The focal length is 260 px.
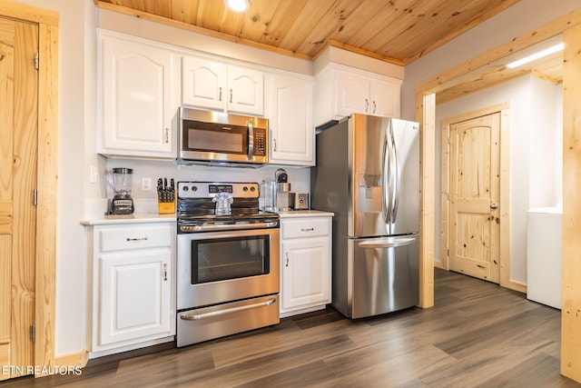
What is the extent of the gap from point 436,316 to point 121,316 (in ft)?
8.36

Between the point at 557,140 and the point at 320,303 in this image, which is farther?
the point at 557,140

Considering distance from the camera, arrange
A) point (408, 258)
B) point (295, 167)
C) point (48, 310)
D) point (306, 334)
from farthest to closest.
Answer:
point (295, 167), point (408, 258), point (306, 334), point (48, 310)

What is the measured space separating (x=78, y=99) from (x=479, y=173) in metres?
4.28

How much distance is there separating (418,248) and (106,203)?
2.79 meters

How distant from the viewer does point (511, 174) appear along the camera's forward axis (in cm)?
313

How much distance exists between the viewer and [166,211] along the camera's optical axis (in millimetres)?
2135

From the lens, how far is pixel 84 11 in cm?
169

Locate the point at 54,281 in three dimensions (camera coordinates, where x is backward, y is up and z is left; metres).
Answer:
(-1.59, -0.53, 1.44)

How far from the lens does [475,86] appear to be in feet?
11.1

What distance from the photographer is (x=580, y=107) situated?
4.98ft

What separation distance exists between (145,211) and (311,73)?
2116 mm

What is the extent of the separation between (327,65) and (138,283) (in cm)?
243

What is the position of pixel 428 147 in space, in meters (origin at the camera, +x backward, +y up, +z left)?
(-2.57, 0.46, -1.36)

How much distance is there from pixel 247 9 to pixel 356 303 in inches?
99.6

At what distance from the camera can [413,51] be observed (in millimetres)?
2660

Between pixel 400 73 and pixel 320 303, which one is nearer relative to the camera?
pixel 320 303

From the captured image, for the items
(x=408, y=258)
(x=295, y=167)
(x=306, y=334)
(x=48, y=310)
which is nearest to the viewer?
(x=48, y=310)

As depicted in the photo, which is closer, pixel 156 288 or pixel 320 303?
pixel 156 288

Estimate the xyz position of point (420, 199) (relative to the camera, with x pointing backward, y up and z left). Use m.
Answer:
(-2.58, -0.05, -1.30)

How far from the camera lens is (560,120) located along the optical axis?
126 inches

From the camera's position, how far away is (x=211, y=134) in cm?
220

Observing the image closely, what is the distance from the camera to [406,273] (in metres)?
2.43
